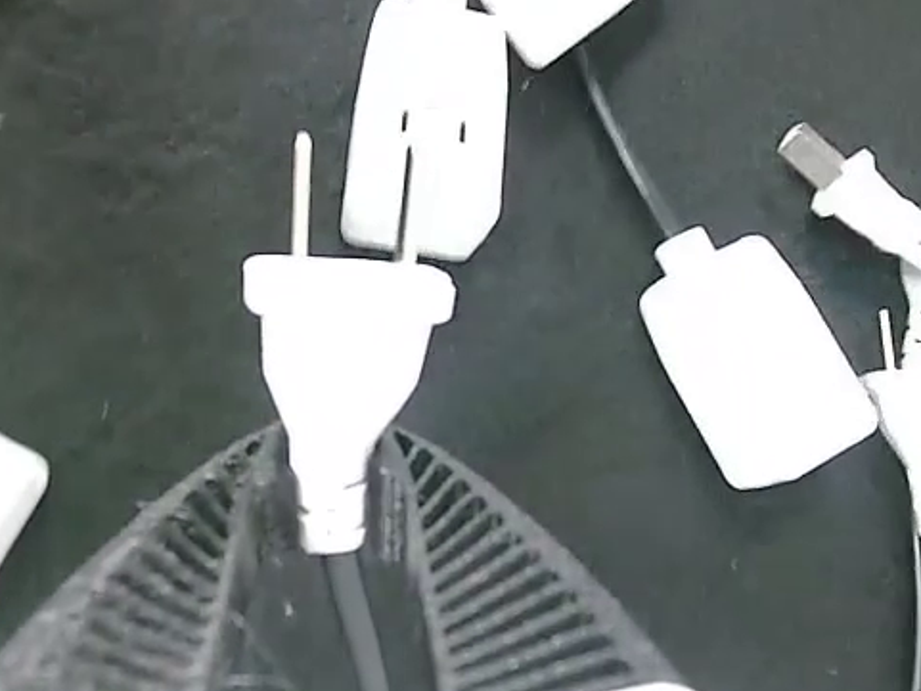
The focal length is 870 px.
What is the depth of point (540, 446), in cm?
18.8
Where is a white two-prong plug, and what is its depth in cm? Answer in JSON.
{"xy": [345, 343], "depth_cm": 11.2}
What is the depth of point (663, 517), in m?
0.192
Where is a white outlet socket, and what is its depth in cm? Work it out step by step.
Position in the image: (424, 121)
Edges: (355, 110), (506, 125)
Apparent size = sqrt((506 - 355)**2 + (125 - 110)**2) = 152 px
Actual size ~ 3.1 cm
Distance = focal length * actual size / apparent size = 870 * 3.1 / 152 = 17.7 cm
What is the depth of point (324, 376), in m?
0.113
